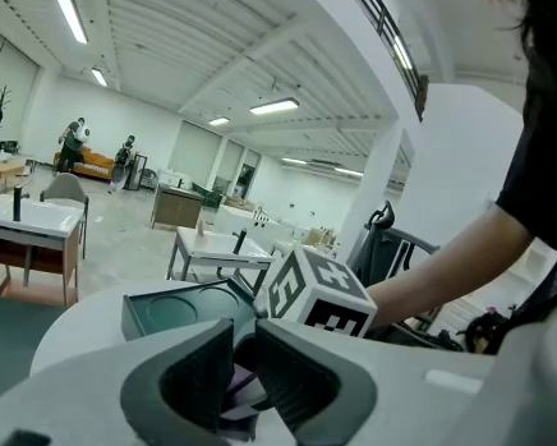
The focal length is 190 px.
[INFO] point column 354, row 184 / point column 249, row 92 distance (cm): 316
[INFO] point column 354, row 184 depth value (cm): 467
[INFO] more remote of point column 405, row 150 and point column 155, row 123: point column 155, row 123
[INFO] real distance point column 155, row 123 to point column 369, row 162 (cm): 501
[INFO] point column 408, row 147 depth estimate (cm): 269
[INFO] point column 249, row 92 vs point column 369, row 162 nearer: point column 369, row 162
